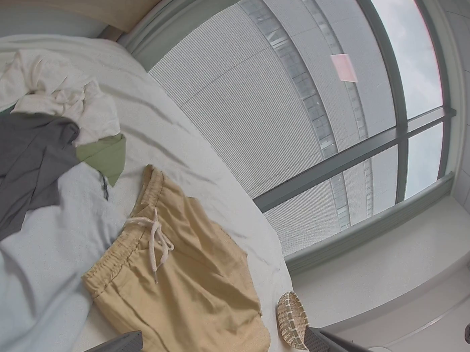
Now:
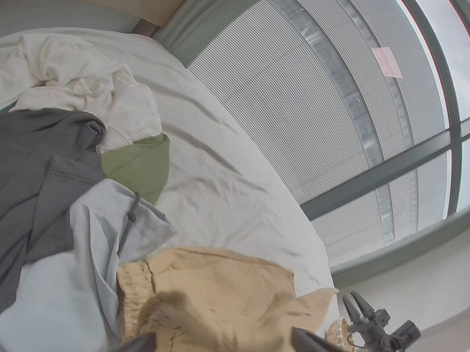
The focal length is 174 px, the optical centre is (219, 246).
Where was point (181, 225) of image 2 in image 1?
[132, 202]
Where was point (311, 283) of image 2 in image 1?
[260, 263]
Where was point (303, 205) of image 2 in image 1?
[256, 198]
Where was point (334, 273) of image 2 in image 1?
[288, 261]
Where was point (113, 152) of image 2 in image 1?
[84, 146]
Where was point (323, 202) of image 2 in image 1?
[277, 194]
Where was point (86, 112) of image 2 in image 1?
[65, 116]
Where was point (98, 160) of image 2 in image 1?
[74, 151]
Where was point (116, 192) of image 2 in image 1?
[87, 172]
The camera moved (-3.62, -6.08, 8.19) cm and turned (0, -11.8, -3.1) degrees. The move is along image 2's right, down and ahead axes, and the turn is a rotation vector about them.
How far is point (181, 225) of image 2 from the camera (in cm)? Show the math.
Same point in image 1: (132, 202)
Lens distortion: too large to triangulate
Estimated depth ≈ 24.9 cm
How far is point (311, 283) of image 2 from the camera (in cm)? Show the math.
Same point in image 1: (260, 263)
Lens distortion: too large to triangulate
Estimated depth ≈ 64.0 cm
